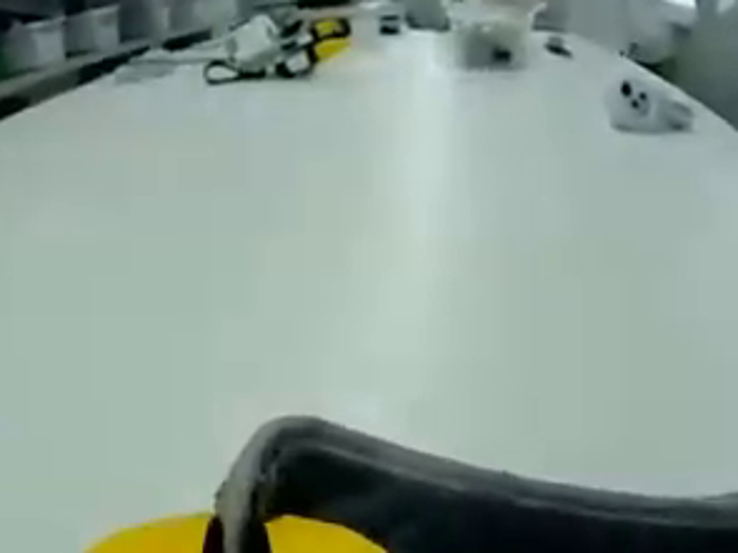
shallower of the white box at (494, 28) and the table at (248, 258): The table
shallower of point (526, 464) and point (288, 211): Point (526, 464)
the table at (248, 258) to the white box at (494, 28) dist: 713 mm
camera range to point (258, 386): 202 mm
